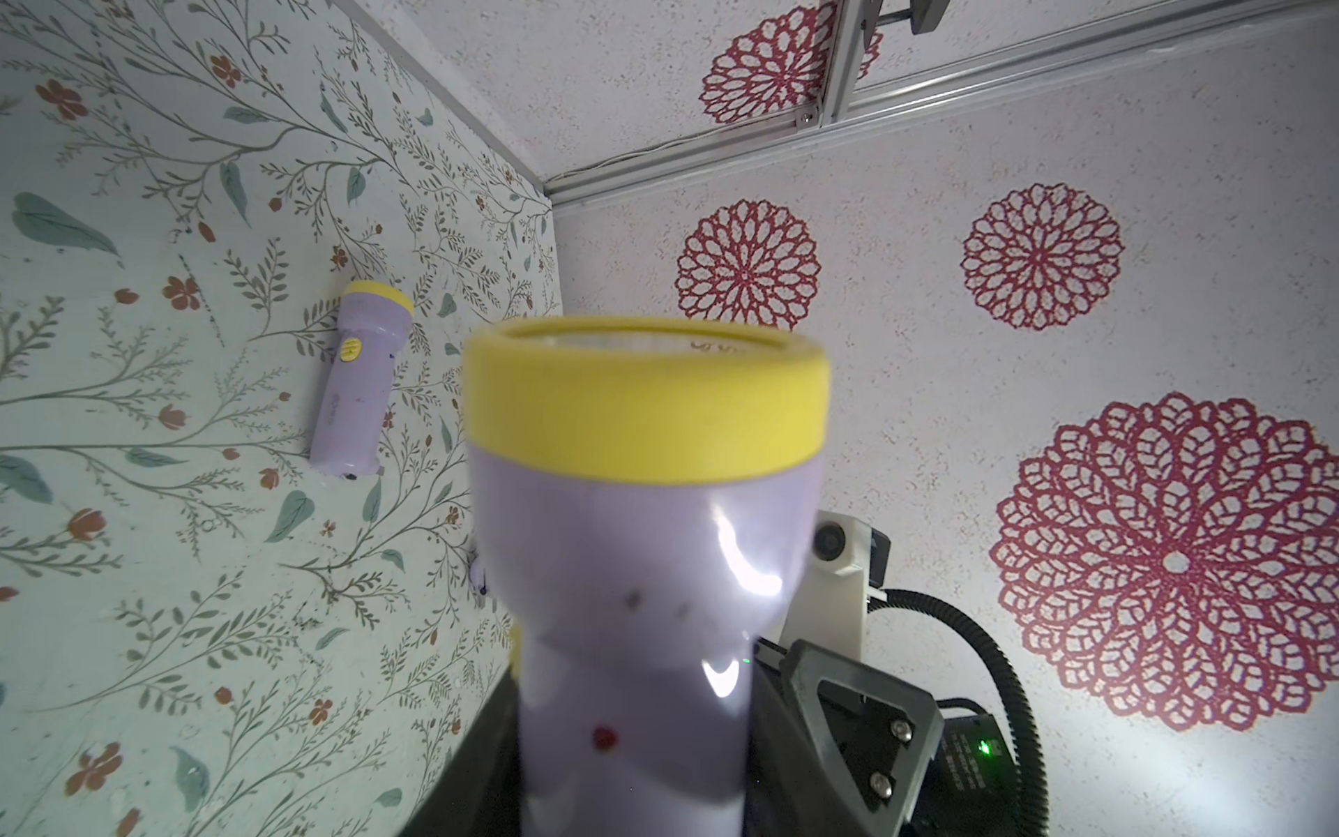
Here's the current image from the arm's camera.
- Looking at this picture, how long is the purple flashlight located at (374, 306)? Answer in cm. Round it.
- It comes to about 12cm.
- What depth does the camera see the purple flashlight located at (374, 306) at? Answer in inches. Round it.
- Close to 12in.
